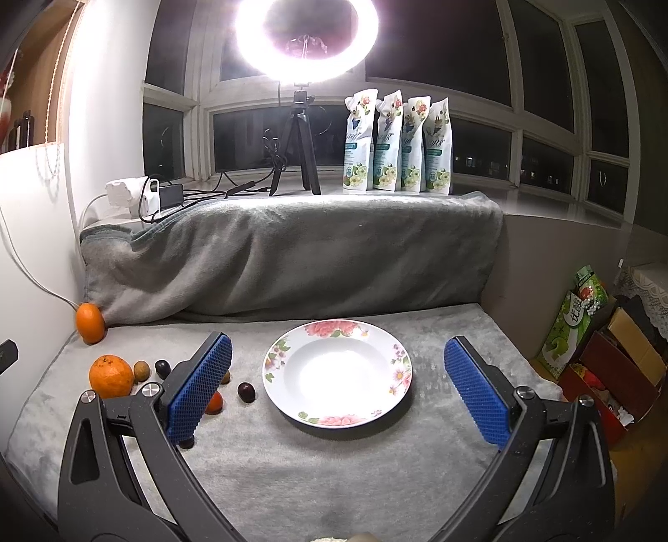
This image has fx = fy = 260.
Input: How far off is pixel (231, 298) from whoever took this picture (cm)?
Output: 39.0
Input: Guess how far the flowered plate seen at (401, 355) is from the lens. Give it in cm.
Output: 30.5
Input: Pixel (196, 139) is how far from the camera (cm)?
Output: 91.8
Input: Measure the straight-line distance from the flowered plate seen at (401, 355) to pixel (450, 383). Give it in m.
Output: 0.078
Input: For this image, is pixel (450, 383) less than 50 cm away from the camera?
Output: Yep.
